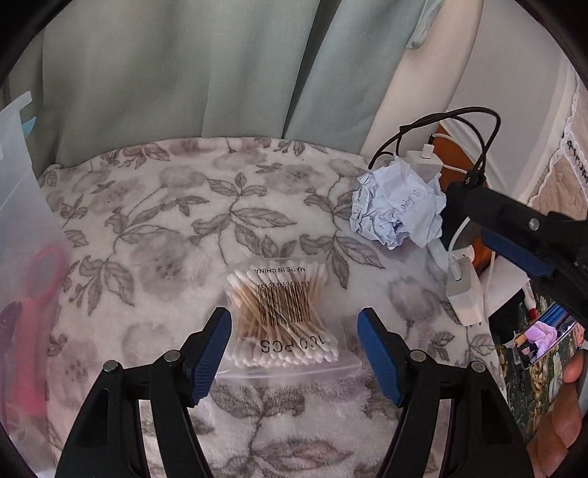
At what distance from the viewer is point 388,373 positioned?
0.072 metres

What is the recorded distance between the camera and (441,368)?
67mm

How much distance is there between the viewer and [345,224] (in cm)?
22.0

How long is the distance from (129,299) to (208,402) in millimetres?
96

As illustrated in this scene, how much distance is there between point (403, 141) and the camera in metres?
0.308

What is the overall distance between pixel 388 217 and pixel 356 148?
20.5 centimetres

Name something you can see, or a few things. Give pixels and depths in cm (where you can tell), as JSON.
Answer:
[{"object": "clear plastic container", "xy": [22, 257]}, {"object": "flowered cloth", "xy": [165, 228], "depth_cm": 17.9}, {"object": "crumpled white paper ball", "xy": [397, 210], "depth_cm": 15.9}]

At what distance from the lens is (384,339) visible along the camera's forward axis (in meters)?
0.086

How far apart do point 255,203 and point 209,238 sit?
0.060 metres

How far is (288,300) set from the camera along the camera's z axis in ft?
0.448

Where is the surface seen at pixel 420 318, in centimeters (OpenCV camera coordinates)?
(11.1, 5.7, 17.1)

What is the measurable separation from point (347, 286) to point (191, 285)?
0.397 ft

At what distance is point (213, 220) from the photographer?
19.4cm

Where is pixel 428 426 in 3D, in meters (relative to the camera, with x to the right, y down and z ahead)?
(0.037, 0.048, 0.041)

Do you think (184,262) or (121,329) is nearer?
(121,329)

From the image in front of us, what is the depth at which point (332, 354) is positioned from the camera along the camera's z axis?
12.3cm

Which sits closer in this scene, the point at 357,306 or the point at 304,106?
the point at 357,306

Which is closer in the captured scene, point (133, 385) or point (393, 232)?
point (133, 385)
